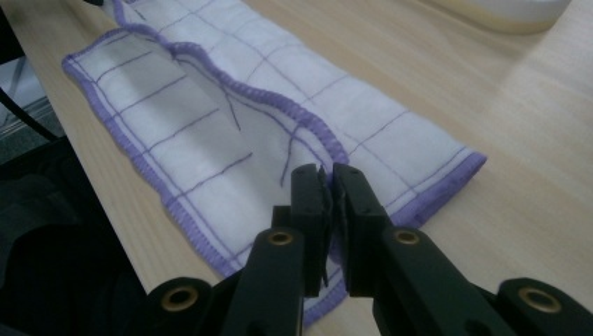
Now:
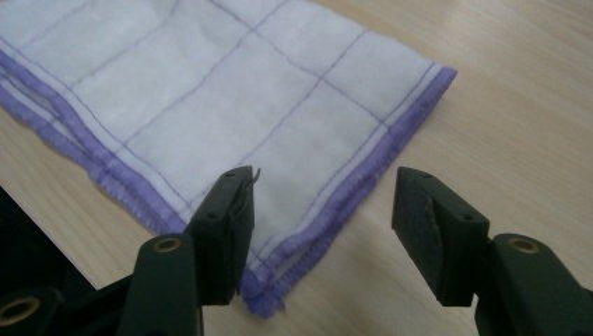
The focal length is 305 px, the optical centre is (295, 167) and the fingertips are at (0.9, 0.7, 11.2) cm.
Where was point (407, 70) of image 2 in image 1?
[440, 149]
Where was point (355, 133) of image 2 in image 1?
[385, 192]
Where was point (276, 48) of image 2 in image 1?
[327, 115]
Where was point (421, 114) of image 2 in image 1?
[449, 189]
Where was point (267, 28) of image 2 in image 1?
[322, 99]
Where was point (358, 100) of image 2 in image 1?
[391, 165]
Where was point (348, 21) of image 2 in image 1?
[392, 101]
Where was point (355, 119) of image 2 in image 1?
[387, 180]
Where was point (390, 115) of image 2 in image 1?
[420, 184]
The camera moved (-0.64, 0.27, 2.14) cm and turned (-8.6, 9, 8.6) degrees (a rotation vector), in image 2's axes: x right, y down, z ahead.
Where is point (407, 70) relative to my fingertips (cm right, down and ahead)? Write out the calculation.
Same point in image 1: (440, 149)
Lens distortion: small
With the camera's turn undone = (440, 149) rotated by (8.6, -9, -8.6) degrees = (380, 87)
Disparity in x = 380 - 407 = -27 px
Pixels from centre = 380 - 295 = 85 px
Depth = (focal length × move right - pixels from centre × move ahead) / disparity = (305 × (-0.64) - 85 × 2.14) / (-27) = (-195.2 - 181.9) / (-27) = -377.1 / (-27) = 14.0 cm
Right of the camera = (x - centre x) × depth / focal length = (407 - 295) × 14.0 / 305 = 5.1 cm
Down from the camera = (y - centre y) × depth / focal length = (70 - 167) × 14.0 / 305 = -4.5 cm
Offset = (right, down, depth) - fingertips = (5.1, -4.5, 14.0) - (0.9, 0.7, 11.2) = (4.2, -5.2, 2.8) cm
Between the fingers? no
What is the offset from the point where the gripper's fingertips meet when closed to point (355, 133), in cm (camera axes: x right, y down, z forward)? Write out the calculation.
Same point in image 1: (385, 192)
Lens distortion: small
With the camera's turn undone = (385, 192) rotated by (8.6, -9, -8.6) degrees = (334, 136)
Disparity in x = 334 - 355 = -21 px
Pixels from centre = 334 - 295 = 39 px
Depth = (focal length × move right - pixels from centre × move ahead) / disparity = (305 × (-0.64) - 39 × 2.14) / (-21) = (-195.2 - 83.46) / (-21) = -278.66 / (-21) = 13.3 cm
Right of the camera = (x - centre x) × depth / focal length = (355 - 295) × 13.3 / 305 = 2.6 cm
Down from the camera = (y - centre y) × depth / focal length = (133 - 167) × 13.3 / 305 = -1.5 cm
Offset = (right, down, depth) - fingertips = (2.6, -1.5, 13.3) - (0.9, 0.7, 11.2) = (1.7, -2.2, 2.1) cm
Between the fingers? no
